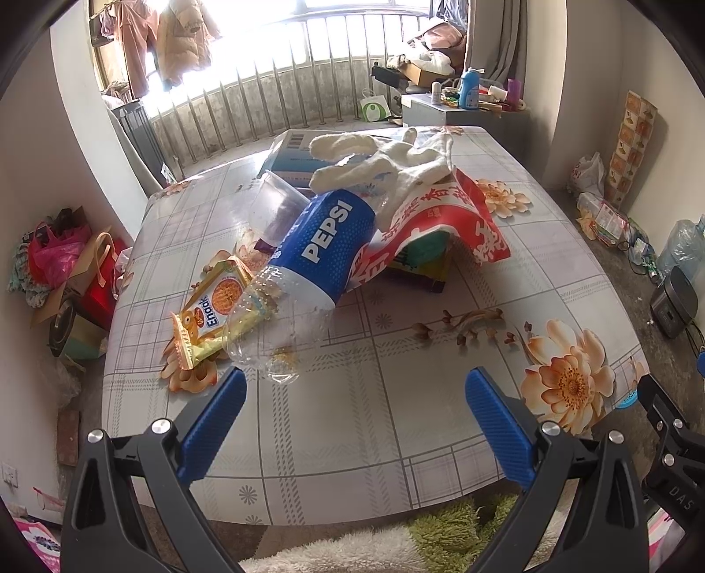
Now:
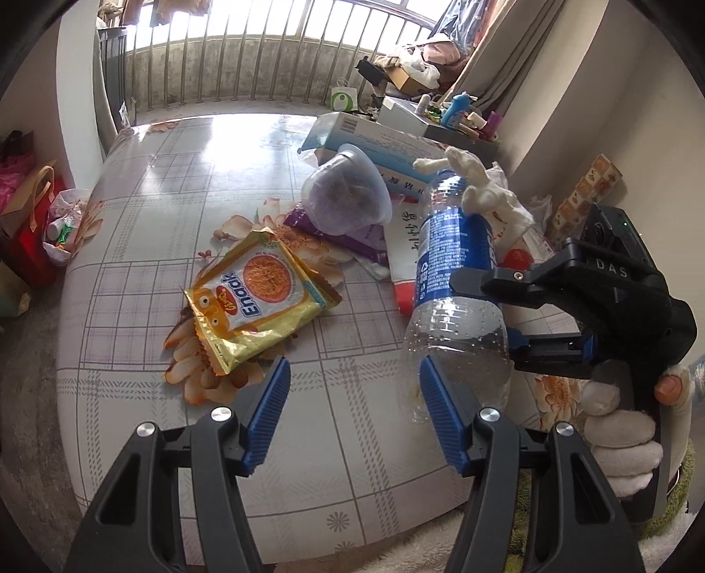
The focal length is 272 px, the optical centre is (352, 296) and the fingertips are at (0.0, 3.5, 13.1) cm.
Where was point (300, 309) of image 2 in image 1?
[245, 317]
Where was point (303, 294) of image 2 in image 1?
[249, 305]
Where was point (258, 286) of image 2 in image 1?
[220, 303]
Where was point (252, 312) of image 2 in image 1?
[213, 324]
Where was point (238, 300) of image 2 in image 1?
[205, 316]
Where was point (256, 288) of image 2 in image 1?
[218, 306]
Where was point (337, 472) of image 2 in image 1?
[250, 452]
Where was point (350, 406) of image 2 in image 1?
[274, 398]
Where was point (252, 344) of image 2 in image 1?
[208, 347]
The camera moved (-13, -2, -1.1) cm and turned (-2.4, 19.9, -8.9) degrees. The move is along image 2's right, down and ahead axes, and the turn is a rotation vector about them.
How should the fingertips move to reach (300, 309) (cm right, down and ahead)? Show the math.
Same point in image 1: (245, 317)
Lens distortion: small
With the camera's turn undone = (245, 317) rotated by (2.4, -19.9, 8.9) degrees = (111, 280)
Shift in x = 111 - 300 = -189 px
Pixels from centre = 111 - 352 = -241 px
Depth = (focal length · move right - pixels from centre · move ahead) / shift = (272 · (-13) - (-241) · (-1.1)) / (-189) = (-3536 - 265.1) / (-189) = -3801.1 / (-189) = 20.1 cm
Right of the camera = (x - centre x) · depth / focal length = (300 - 352) · 20.1 / 272 = -3.8 cm
Down from the camera = (y - centre y) · depth / focal length = (309 - 296) · 20.1 / 272 = 1.0 cm
Offset = (right, down, depth) - fingertips = (-3.8, 1.0, 20.1) - (0.0, 3.5, 13.1) = (-3.8, -2.5, 7.0) cm
Between the fingers? no
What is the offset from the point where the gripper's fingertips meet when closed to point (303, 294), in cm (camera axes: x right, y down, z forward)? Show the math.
Same point in image 1: (249, 305)
Lens distortion: small
With the camera's turn undone = (249, 305) rotated by (2.4, -19.9, 8.9) degrees = (120, 266)
Shift in x = 120 - 303 = -183 px
Pixels from centre = 120 - 352 = -232 px
Depth = (focal length · move right - pixels from centre · move ahead) / shift = (272 · (-13) - (-232) · (-1.1)) / (-183) = (-3536 - 255.2) / (-183) = -3791.2 / (-183) = 20.7 cm
Right of the camera = (x - centre x) · depth / focal length = (303 - 352) · 20.7 / 272 = -3.7 cm
Down from the camera = (y - centre y) · depth / focal length = (294 - 296) · 20.7 / 272 = -0.2 cm
Offset = (right, down, depth) - fingertips = (-3.7, -0.2, 20.7) - (0.0, 3.5, 13.1) = (-3.7, -3.7, 7.6) cm
Between the fingers? no
